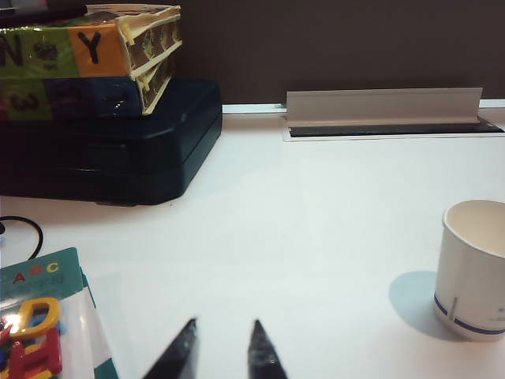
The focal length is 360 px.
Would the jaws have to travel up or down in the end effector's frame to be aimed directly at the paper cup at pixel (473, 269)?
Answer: down
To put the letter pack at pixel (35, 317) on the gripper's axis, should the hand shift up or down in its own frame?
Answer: down
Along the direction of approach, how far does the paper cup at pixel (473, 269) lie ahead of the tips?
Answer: 11.6 centimeters
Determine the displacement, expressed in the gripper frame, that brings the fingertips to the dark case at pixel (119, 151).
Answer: left 14.9 centimeters, then down 7.6 centimeters, then forward 30.4 centimeters
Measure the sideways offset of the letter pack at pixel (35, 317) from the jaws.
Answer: left 14.2 centimeters
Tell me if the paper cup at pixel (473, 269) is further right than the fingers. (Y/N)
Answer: Y
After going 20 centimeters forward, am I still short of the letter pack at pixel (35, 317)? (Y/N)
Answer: N
